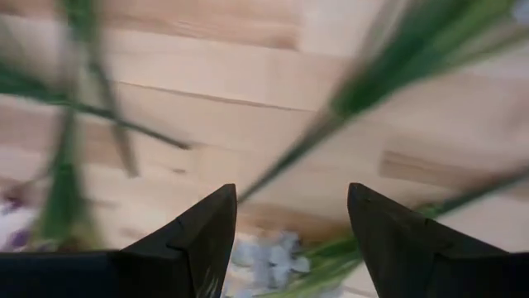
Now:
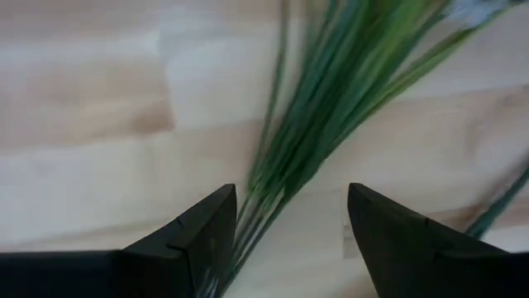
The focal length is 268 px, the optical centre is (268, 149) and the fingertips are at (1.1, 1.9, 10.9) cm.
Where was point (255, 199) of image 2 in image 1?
[332, 112]
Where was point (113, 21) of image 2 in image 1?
out of view
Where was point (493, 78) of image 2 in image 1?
out of view
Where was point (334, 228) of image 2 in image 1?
[375, 151]
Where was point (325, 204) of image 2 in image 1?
[377, 132]
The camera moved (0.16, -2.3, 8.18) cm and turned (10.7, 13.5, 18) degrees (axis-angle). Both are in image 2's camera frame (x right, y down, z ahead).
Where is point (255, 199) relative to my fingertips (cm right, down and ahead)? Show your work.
Match in image 1: (332, 112)
Lens distortion: small
Without the rotation = (332, 112) rotated by (-10.7, -13.5, -18) degrees = (262, 154)
Disparity in y = 154 - 199 = -45 px
Pixels from centre = 154 - 149 = 5 px
Depth = (focal length * move down - pixels from centre * move ahead) / disparity = (268 * (-2.3) - 5 * 8.18) / (-45) = (-616.4 - 40.9) / (-45) = -657.3 / (-45) = 14.6 cm
Right of the camera = (x - centre x) * depth / focal length = (255 - 268) * 14.6 / 268 = -0.7 cm
Down from the camera = (y - centre y) * depth / focal length = (199 - 149) * 14.6 / 268 = 2.7 cm
From the fingertips = (right, down, depth) - fingertips = (-0.7, 2.7, 14.6) - (1.1, 1.9, 10.9) = (-1.8, 0.8, 3.7) cm
If I closed now, would that point be between the fingertips? no
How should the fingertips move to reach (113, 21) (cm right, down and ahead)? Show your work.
Match in image 1: out of view, so can't triangulate
Depth ~ 11.9 cm
Right of the camera ~ -7.0 cm
Down from the camera ~ -5.8 cm
From the fingertips = (right, down, depth) - fingertips = (-7.0, -5.8, 11.9) - (1.1, 1.9, 10.9) = (-8.1, -7.7, 1.0) cm
If I closed now, would that point be between the fingertips? no
